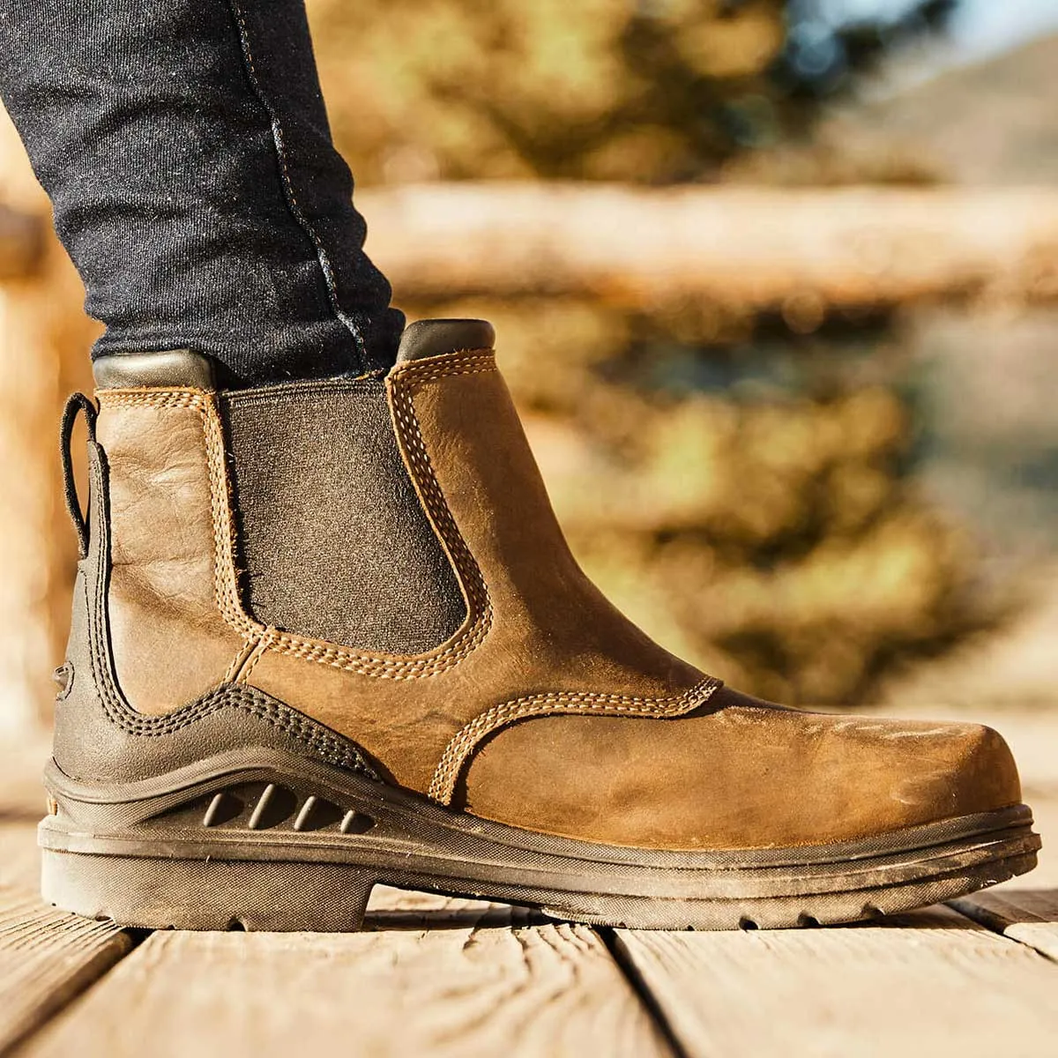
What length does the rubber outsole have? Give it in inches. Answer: around 11.5 inches
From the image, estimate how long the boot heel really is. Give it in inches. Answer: I'd guess 3.8 inches.
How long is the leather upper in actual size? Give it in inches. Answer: Looks like 11.3 inches.
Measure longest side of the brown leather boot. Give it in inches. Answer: Maybe 11.6 inches.
